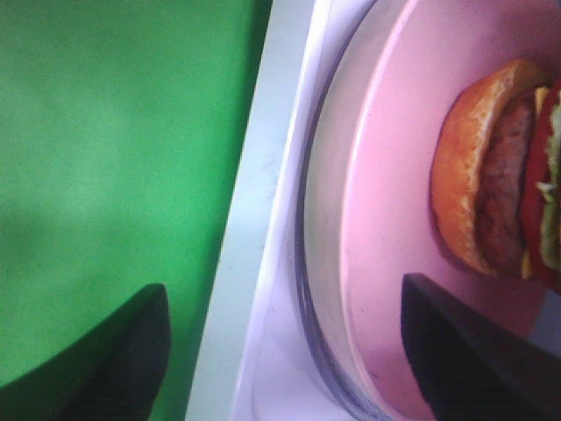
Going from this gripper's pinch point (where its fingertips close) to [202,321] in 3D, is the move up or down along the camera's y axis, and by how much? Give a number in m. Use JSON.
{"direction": "down", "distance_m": 0.026}

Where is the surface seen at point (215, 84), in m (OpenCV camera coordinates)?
(-0.028, -0.046, 0.185)

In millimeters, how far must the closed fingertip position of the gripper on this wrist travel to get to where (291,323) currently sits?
52

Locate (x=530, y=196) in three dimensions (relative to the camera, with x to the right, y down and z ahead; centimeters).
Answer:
(9.5, 0.1, 16.9)

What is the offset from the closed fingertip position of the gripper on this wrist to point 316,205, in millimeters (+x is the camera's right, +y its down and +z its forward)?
(11, -28, 17)

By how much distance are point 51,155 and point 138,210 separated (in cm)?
3.7

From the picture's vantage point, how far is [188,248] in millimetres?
187

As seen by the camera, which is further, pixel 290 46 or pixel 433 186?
pixel 433 186

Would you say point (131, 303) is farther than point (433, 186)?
No

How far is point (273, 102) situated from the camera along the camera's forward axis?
16.1 centimetres

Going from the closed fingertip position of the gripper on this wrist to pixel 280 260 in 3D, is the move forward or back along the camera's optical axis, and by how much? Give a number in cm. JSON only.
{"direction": "forward", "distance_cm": 4.0}

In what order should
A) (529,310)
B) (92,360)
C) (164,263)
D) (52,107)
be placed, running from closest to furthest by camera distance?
1. (92,360)
2. (52,107)
3. (164,263)
4. (529,310)

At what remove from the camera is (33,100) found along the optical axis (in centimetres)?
14.3

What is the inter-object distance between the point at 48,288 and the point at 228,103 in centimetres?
9.9

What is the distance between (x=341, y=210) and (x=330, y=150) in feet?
0.067

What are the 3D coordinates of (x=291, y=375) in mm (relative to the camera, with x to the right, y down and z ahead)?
(4, 72, 175)

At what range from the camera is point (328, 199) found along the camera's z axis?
130 mm

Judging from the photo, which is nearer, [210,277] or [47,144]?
[47,144]

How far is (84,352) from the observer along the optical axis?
0.255 ft

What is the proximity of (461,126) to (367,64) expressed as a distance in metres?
0.088

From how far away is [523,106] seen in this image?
0.181 m

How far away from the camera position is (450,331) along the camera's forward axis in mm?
92

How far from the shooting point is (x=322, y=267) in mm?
136

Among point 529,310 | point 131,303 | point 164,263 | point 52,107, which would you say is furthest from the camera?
point 529,310

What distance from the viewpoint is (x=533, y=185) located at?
16.8cm

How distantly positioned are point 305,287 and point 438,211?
0.078m

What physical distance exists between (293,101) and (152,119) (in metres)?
0.056
